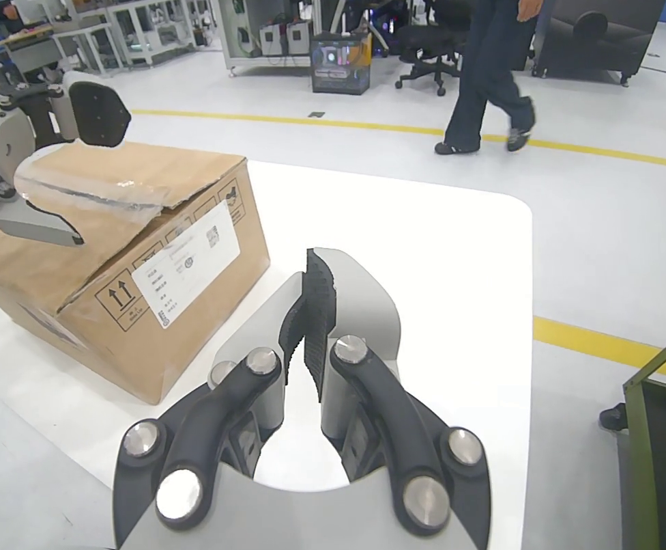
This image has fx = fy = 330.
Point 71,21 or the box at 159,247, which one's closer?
box at 159,247
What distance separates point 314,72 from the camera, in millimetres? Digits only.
2801
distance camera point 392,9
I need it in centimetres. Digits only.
330.0
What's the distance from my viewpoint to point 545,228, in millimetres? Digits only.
1473
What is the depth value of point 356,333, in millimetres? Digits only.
99
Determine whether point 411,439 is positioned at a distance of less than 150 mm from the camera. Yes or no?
Yes.
